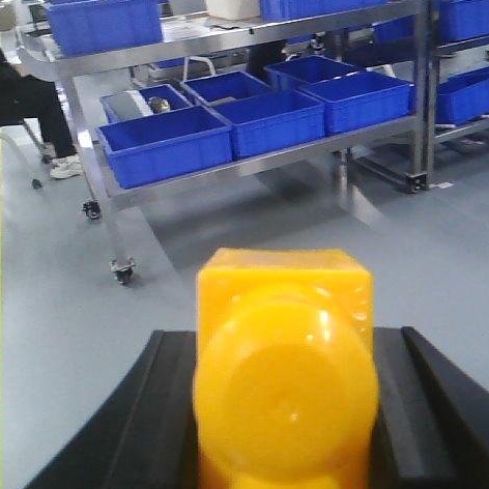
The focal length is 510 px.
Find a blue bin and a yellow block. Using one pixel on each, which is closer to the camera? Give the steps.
Blue bin: at (152, 148), depth ≈ 188.0 cm
Yellow block: at (286, 376), depth ≈ 7.9 cm
Comparison: 7.9 < 188.0
Closer to the camera: yellow block
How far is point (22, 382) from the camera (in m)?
1.66
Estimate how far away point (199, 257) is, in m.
2.19
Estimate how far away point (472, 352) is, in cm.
154.9
